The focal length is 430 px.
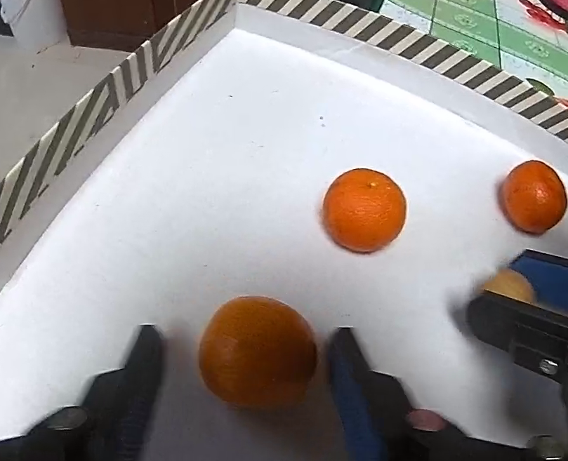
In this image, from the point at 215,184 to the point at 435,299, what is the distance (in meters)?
0.098

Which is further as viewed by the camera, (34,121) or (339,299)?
(34,121)

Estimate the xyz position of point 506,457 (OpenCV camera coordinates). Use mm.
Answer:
(45, 44, 68)

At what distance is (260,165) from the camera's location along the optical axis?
0.590 feet

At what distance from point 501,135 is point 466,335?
0.120 meters

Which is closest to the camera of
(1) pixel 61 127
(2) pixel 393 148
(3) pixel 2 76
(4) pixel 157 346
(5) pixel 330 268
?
(4) pixel 157 346

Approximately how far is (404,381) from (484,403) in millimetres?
34

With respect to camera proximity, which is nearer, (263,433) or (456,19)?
(263,433)

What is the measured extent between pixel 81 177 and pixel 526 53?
339 millimetres

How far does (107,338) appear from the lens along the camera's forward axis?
0.132 meters

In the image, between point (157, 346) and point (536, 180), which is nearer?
point (157, 346)

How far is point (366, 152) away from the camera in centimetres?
19.3

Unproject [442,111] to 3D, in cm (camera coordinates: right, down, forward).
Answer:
(8.7, -6.4, 21.7)

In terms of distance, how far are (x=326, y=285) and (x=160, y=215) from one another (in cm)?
6.7

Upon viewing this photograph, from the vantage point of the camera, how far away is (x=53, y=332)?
0.422 ft

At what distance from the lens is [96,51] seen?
56.72 inches

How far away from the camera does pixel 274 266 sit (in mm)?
156

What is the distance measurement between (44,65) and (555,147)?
5.553ft

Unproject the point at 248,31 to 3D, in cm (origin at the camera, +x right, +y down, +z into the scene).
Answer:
(-1.9, -11.5, 23.0)

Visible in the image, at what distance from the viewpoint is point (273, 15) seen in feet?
0.713

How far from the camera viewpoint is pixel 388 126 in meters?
0.205

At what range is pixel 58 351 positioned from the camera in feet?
0.413

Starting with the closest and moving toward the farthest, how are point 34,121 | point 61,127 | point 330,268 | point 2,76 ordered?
point 61,127, point 330,268, point 34,121, point 2,76
